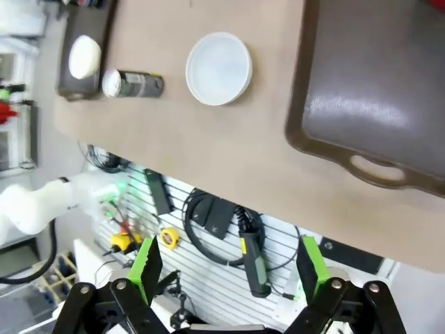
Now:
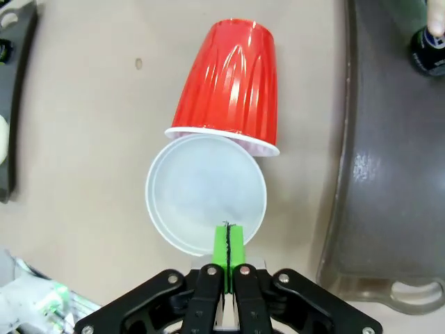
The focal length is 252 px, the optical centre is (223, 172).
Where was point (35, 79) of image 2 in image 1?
[122, 17]
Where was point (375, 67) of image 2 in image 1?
out of view
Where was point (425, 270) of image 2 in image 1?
[384, 151]
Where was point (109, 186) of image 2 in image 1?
[168, 77]
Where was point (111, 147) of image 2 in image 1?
[172, 53]
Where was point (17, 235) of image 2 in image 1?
[95, 126]
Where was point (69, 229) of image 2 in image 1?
[137, 111]
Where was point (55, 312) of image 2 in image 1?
[110, 202]
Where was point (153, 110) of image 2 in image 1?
[198, 30]
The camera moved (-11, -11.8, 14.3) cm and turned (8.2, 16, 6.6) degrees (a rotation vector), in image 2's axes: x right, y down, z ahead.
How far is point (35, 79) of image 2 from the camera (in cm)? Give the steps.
Same point in image 1: (122, 17)
Lens distortion: too large to triangulate
Estimated depth: about 31.8 cm
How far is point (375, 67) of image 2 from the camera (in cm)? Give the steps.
Same point in image 1: out of view, so can't triangulate
Estimated depth: about 21.0 cm
